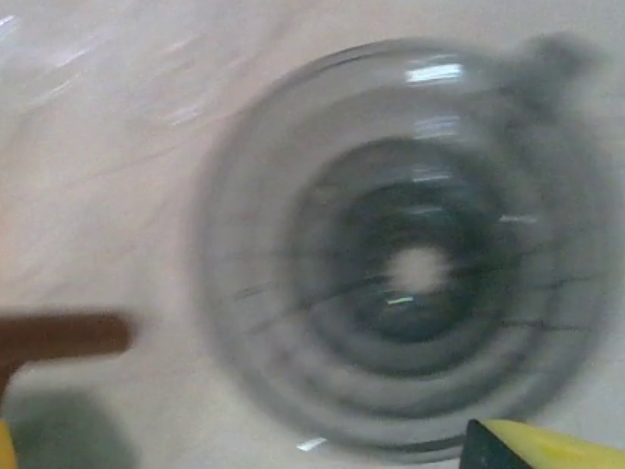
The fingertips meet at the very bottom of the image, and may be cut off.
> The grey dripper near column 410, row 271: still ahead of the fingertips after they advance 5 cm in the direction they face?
Yep.
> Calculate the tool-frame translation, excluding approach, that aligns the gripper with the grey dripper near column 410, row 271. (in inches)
Move 2.6 in right and 1.7 in down.
